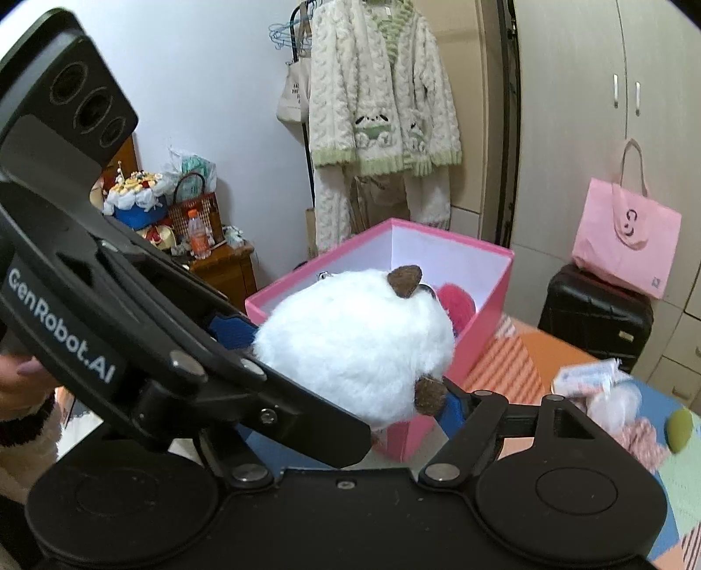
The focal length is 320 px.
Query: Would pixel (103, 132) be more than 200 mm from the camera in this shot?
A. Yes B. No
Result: B
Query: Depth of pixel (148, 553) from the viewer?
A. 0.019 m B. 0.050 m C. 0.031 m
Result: C
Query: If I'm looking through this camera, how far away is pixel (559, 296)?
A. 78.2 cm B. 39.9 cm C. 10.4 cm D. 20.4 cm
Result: A
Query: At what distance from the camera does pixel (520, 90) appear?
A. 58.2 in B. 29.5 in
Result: B
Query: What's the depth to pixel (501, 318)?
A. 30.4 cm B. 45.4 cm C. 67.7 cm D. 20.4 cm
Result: B
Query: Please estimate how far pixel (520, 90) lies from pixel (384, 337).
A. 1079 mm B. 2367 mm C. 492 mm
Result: A
